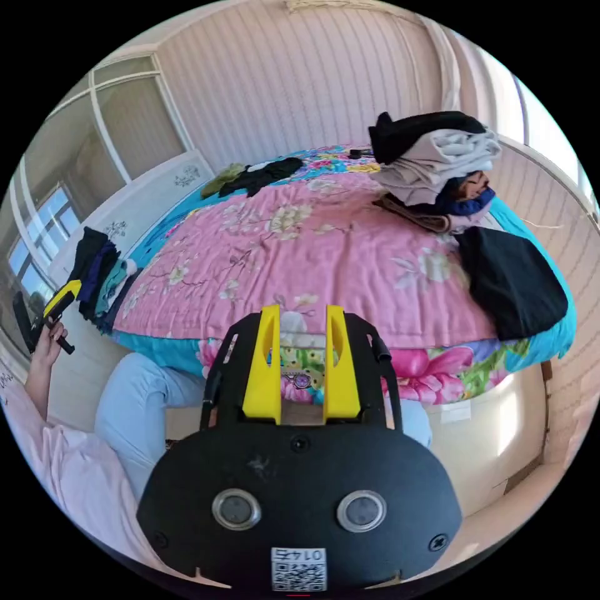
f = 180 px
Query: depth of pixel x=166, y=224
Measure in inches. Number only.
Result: 45.6
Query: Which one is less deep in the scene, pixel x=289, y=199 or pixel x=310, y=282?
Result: pixel x=310, y=282
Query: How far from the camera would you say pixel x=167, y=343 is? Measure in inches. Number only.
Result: 17.1
